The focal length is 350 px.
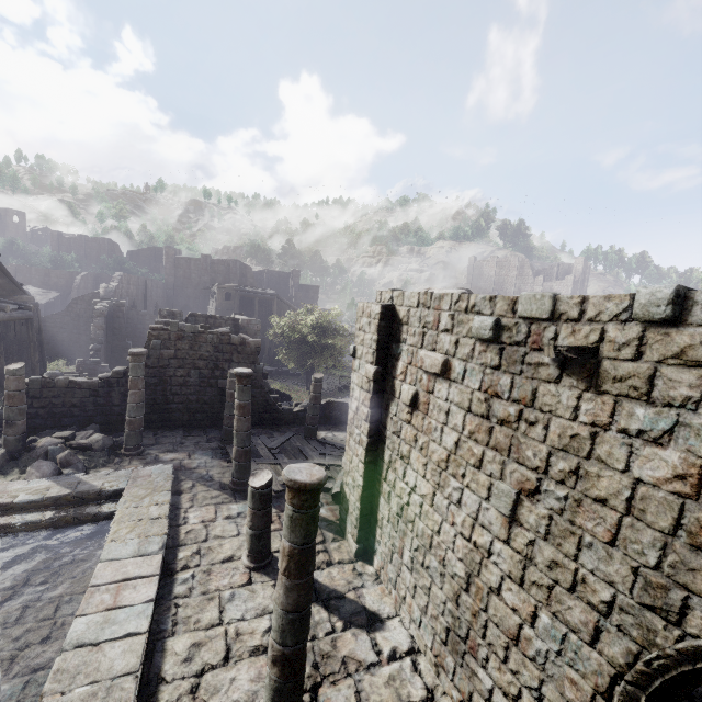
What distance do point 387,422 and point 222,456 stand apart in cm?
852

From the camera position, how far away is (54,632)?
21.4 ft

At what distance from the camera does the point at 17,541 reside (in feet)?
28.7

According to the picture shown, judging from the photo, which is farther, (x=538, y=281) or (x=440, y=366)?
(x=538, y=281)

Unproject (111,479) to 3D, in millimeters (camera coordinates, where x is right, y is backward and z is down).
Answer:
(-7367, -10789, 3962)

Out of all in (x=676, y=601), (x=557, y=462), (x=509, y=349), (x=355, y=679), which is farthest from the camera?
(x=355, y=679)

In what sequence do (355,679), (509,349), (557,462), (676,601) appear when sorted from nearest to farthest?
1. (676,601)
2. (557,462)
3. (509,349)
4. (355,679)

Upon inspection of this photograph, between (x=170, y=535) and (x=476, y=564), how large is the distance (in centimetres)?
757

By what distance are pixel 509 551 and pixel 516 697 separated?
1.91 m

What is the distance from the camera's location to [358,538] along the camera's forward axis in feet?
29.6

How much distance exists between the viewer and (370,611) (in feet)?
24.7

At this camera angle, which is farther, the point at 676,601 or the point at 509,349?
the point at 509,349

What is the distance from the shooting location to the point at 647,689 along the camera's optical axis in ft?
11.6

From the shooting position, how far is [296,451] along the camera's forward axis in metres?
14.8

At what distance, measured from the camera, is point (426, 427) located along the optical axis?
7012 mm

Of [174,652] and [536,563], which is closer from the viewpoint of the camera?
[536,563]

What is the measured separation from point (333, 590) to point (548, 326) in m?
7.26

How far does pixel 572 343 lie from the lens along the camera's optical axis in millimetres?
4488

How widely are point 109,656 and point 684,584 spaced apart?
7919 mm

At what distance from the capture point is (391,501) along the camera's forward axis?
26.5 ft

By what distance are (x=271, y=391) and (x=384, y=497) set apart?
11.1m

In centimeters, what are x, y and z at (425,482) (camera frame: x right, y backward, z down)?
(147, -695, 260)

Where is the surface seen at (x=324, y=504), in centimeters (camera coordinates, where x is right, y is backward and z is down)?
(-87, -1136, 495)
